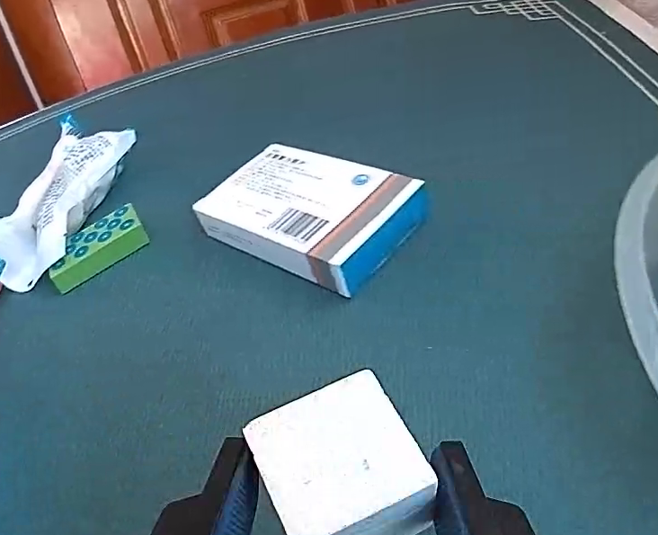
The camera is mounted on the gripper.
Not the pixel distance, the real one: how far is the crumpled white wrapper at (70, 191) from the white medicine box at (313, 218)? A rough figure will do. 0.17 metres
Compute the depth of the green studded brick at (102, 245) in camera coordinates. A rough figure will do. 0.29 metres
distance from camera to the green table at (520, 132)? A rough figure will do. 0.30 metres
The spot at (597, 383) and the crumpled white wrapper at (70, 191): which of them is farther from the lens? the crumpled white wrapper at (70, 191)
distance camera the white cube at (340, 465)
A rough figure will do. 0.10 metres
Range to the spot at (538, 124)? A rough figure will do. 0.30 metres
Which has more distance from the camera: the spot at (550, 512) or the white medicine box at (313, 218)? the white medicine box at (313, 218)
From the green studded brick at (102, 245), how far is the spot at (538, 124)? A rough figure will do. 0.26 metres
